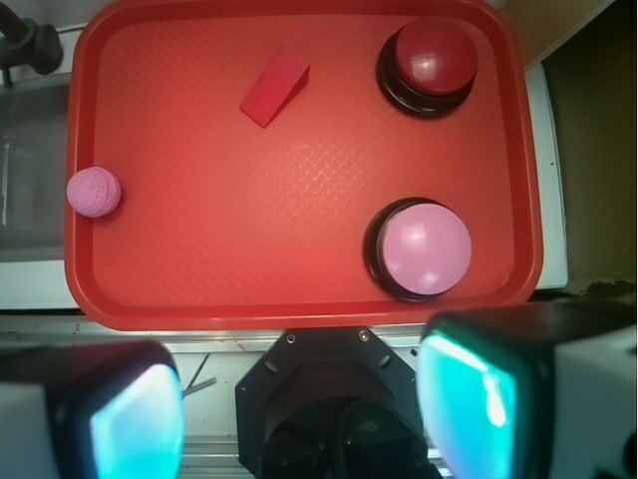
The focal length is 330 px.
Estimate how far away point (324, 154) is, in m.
0.292
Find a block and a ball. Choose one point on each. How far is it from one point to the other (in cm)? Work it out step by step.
Block: pixel (274, 87), depth ~ 28.0 cm
Ball: pixel (95, 193), depth ~ 26.1 cm
Offset across the image ~ 17.3 cm
Depth offset = 28.0 - 26.1 = 1.9 cm
Total distance = sqrt(offset across the image**2 + depth offset**2) = sqrt(17.3**2 + 1.9**2) = 17.4 cm
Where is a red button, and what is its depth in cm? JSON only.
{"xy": [429, 65], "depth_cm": 26.1}
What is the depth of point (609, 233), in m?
0.259
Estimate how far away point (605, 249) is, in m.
0.265
